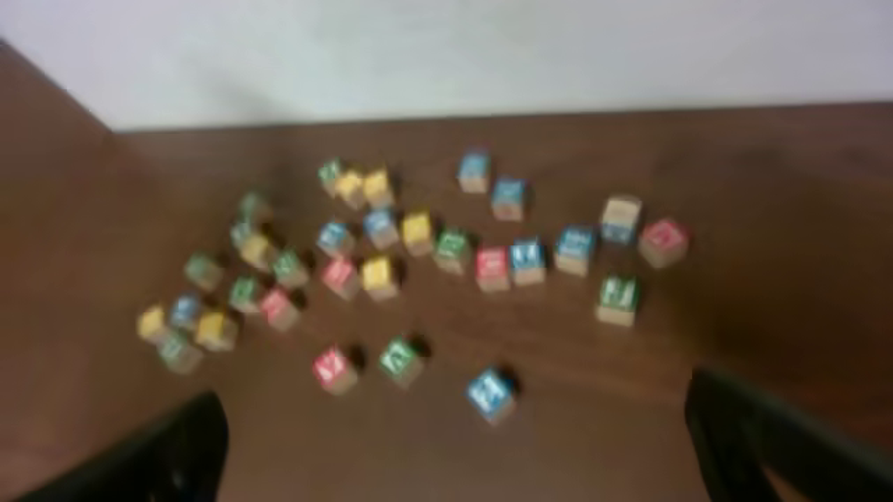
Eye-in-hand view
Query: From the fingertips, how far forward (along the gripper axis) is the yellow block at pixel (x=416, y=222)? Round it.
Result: ~41 cm
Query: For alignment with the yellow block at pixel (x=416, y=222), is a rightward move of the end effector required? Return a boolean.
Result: false
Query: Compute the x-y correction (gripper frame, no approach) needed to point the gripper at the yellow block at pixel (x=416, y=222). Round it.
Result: 3 cm left, 12 cm down
